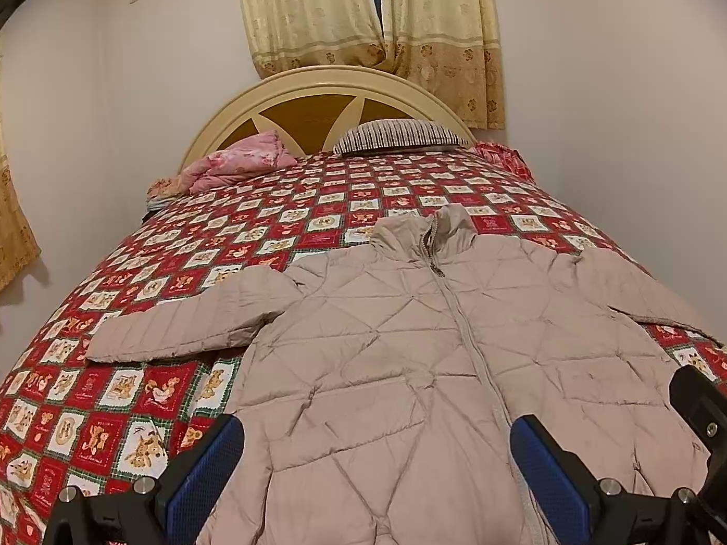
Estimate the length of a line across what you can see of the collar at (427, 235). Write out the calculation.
True span: about 18.8 cm
Opposite edges: (373, 247), (474, 226)
Span in pixels = sqrt((474 - 373)^2 + (247 - 226)^2) = 103 px
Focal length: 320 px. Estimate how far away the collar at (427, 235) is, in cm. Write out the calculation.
Depth = focal length * true span / span in pixels = 320 * 18.8 / 103 = 58.4 cm
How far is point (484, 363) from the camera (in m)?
0.311
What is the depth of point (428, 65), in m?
1.337
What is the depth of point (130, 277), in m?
0.652
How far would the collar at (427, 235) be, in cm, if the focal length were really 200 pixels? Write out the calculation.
Depth = focal length * true span / span in pixels = 200 * 18.8 / 103 = 36.5 cm
